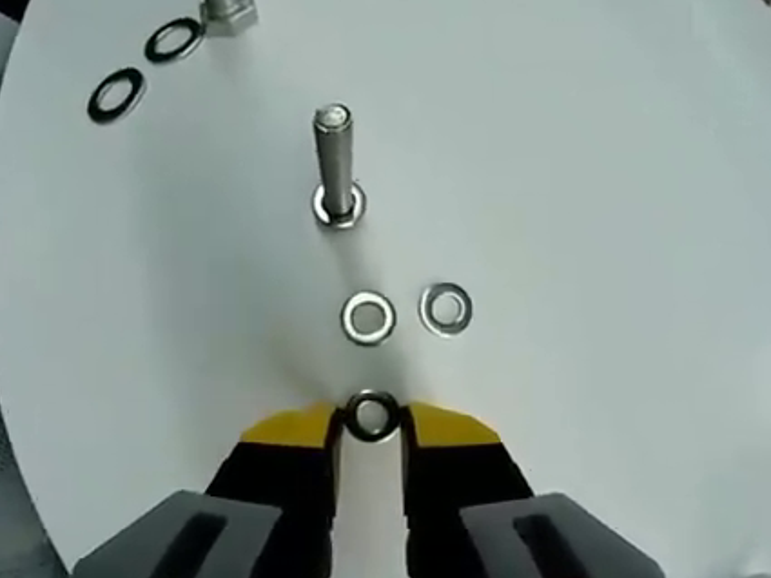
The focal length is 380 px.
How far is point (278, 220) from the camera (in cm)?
14.4
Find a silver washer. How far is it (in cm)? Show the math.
Position in the image: (438, 292)
Edge pixels: (446, 283), (446, 336)
Span in pixels = 336 − 283 = 53 px
Real span ≈ 1.9 cm
Distance = focal length × real span ÷ span in pixels = 380 × 1.9 ÷ 53 = 13.6 cm
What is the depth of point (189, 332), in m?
0.130
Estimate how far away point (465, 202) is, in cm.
14.7
